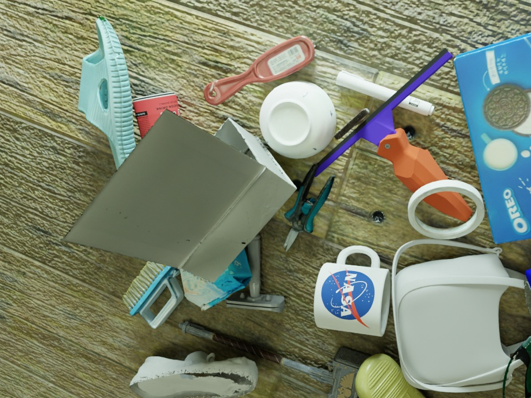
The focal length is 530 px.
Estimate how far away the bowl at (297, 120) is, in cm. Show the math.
Edges: (258, 118), (336, 118)
Actual span ≈ 10.4 cm
Span in the image = 336 − 258 = 78 px
Depth = focal length × actual span / span in the image = 530 × 10.4 / 78 = 70.7 cm
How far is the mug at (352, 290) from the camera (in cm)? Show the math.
Edges: (352, 245), (352, 333)
Actual span ≈ 12.3 cm
Span in the image = 333 − 245 = 88 px
Depth = focal length × actual span / span in the image = 530 × 12.3 / 88 = 74.1 cm
